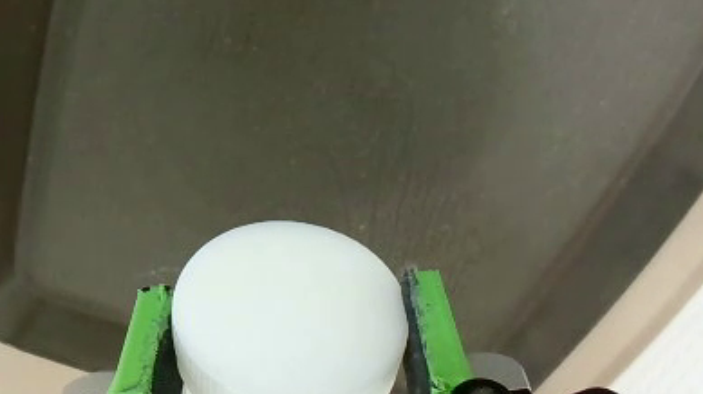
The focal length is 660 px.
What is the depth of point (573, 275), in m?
0.295
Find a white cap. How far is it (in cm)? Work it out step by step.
Location: (288, 309)
Edges: (174, 329), (405, 329)
Size in the image = 405 - 174 = 231 px
Actual size: about 4.7 cm
Depth = focal length * actual size / size in the image = 660 * 4.7 / 231 = 13.4 cm
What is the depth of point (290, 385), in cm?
12.3
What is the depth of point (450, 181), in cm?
27.2
